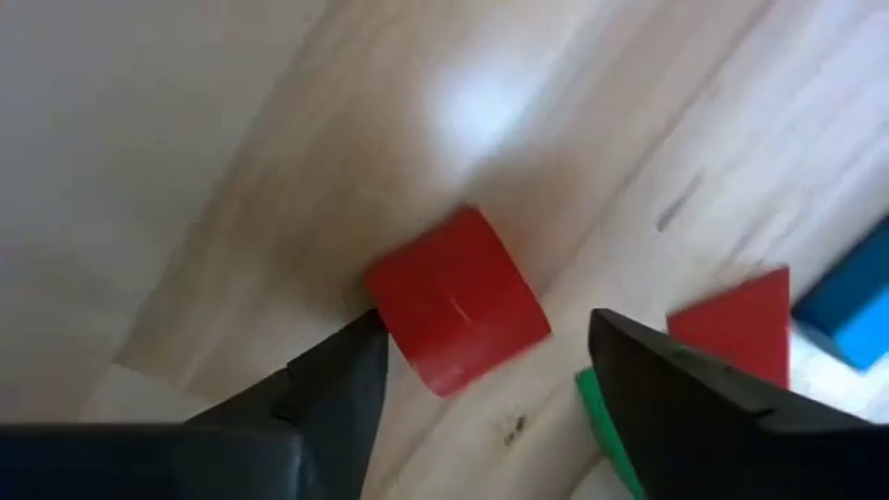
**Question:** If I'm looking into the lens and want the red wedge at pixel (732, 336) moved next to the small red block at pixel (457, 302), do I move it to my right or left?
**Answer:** Right.

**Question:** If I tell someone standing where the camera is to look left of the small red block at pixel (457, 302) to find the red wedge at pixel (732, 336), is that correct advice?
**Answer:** No.

